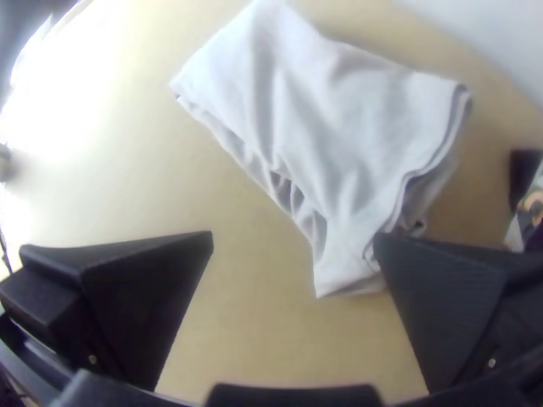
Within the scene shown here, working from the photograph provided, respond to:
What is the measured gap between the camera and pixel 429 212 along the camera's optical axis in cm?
21.4

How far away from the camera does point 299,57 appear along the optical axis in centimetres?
20.9

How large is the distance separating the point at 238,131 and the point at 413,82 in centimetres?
15.8

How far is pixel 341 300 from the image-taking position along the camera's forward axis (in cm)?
21.1

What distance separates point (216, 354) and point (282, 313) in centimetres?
7.9

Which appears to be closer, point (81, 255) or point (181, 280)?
point (81, 255)

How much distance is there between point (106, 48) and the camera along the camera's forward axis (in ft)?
1.076

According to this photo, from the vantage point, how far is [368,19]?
0.270 m

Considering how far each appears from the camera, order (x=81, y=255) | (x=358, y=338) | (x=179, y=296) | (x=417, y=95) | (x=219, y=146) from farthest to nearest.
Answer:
1. (x=219, y=146)
2. (x=358, y=338)
3. (x=417, y=95)
4. (x=179, y=296)
5. (x=81, y=255)

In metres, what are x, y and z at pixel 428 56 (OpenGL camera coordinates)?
(0.201, 0.185, -0.248)

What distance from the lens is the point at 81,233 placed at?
0.260 m

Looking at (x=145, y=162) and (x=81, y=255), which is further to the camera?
(x=145, y=162)

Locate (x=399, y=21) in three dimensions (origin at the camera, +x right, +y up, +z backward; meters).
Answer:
(0.177, 0.254, -0.265)

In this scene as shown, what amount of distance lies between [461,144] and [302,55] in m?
0.195

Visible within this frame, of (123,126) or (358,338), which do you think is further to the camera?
(123,126)

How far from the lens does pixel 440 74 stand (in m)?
0.241

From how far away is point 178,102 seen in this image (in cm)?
27.4

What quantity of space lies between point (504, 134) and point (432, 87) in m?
0.168

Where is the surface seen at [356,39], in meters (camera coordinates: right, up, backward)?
(0.104, 0.204, -0.264)

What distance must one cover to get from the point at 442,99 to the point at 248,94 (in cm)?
16.2

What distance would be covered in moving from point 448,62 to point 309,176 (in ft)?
0.874

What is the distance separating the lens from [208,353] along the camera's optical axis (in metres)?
0.216

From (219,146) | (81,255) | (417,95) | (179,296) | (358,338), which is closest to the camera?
(81,255)
